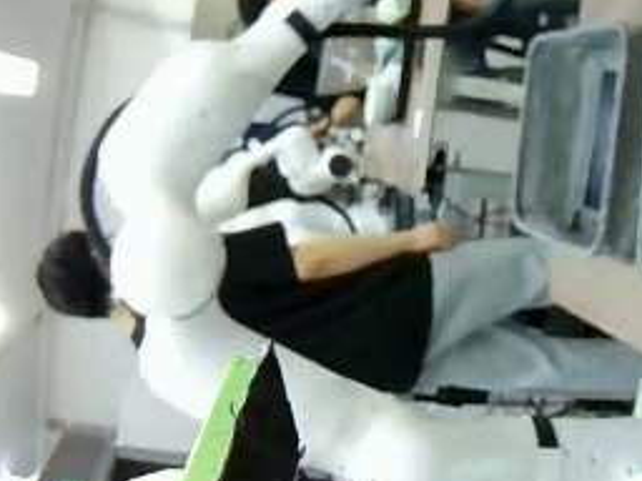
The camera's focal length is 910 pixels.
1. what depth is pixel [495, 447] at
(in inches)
37.7 in.
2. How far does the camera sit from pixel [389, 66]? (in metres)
2.588 m.
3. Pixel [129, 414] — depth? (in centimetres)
572.7 cm.
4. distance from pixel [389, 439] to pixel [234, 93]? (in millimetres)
396 mm.
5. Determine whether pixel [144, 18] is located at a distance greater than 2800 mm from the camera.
Yes.
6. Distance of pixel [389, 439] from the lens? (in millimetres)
932 mm.
